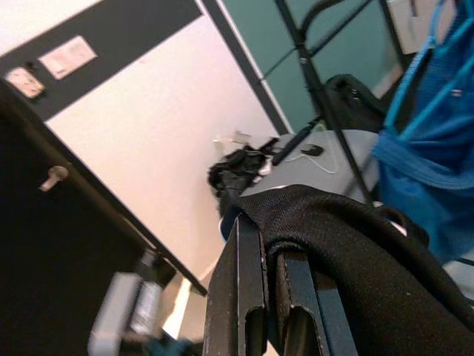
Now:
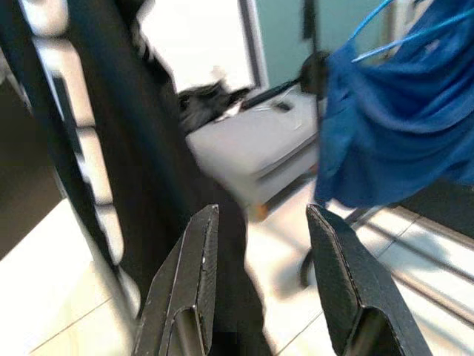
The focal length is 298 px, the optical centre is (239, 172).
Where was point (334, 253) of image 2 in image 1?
on the gripper
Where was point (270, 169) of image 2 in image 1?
hidden
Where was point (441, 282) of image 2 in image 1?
out of view
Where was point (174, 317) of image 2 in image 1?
on the gripper
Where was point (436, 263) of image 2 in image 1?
out of view
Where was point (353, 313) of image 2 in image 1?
on the gripper
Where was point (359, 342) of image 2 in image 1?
on the gripper
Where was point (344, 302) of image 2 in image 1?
on the gripper
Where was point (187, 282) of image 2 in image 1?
on the gripper
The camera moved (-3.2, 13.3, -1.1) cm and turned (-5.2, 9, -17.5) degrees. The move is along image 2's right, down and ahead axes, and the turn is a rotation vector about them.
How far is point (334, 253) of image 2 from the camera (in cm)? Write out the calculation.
In image 1: it moves with the camera, so can't triangulate
Estimated depth ≈ 7.9 cm
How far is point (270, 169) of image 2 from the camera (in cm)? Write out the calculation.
In image 1: hidden, so can't triangulate
Estimated depth ≈ 97.0 cm
